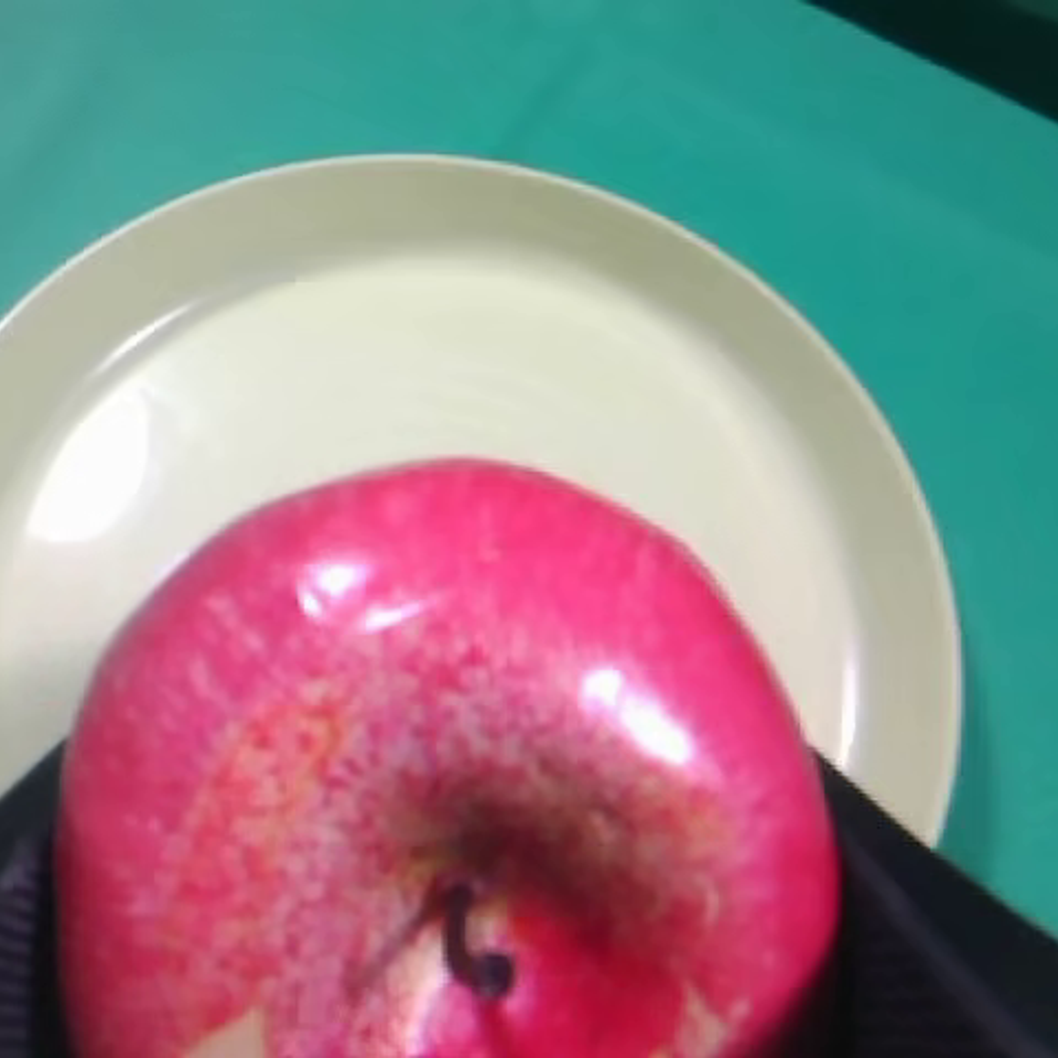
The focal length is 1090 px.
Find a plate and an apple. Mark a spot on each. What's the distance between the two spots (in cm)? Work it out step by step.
Plate: at (296, 325), depth: about 23.5 cm
Apple: at (439, 765), depth: about 8.2 cm
Offset across the image: about 6.7 cm
Depth offset = 23.5 - 8.2 = 15.3 cm
Distance = sqrt(offset across the image^2 + depth offset^2) = sqrt(6.7^2 + 15.3^2) = 16.7 cm
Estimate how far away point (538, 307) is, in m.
0.241
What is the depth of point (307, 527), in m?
0.087
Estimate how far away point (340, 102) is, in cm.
27.2
